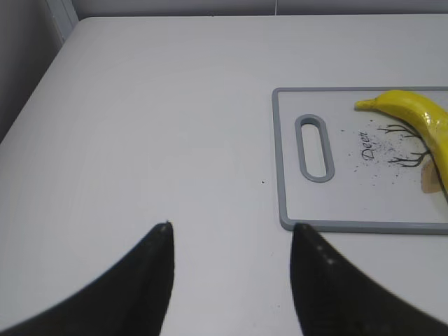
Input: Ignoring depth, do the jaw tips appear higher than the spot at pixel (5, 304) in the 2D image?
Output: Yes.
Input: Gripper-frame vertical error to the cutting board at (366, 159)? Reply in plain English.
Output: You'd move 7.5 centimeters down.
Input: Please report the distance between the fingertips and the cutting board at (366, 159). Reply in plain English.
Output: approx 34.1 centimeters
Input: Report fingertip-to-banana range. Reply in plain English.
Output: Around 39.8 centimeters to the banana.
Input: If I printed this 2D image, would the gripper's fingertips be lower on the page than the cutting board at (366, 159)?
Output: Yes.
